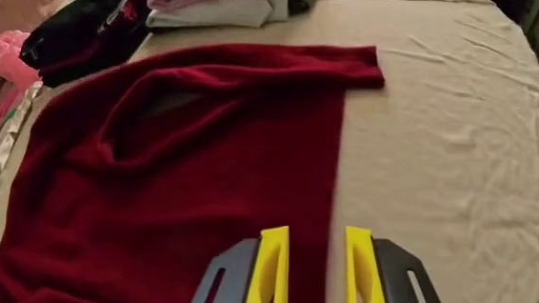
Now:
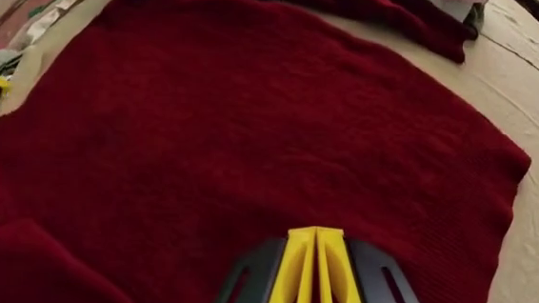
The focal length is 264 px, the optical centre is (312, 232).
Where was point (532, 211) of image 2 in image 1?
[379, 126]
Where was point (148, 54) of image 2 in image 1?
[77, 151]
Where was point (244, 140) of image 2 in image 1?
[140, 182]
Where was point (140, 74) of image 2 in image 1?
[77, 167]
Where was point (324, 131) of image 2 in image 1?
[183, 154]
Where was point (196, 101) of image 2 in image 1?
[111, 170]
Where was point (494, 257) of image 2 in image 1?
[333, 182]
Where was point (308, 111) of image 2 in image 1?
[172, 145]
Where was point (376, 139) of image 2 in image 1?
[217, 141]
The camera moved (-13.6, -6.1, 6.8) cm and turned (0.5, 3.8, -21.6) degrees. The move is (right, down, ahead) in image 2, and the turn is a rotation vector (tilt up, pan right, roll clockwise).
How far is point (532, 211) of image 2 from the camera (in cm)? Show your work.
In image 1: (379, 126)
Lens distortion: too large to triangulate
Estimated depth ≈ 22.3 cm
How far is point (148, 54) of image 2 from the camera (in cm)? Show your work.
In image 1: (77, 151)
Lens distortion: too large to triangulate
Estimated depth ≈ 22.0 cm
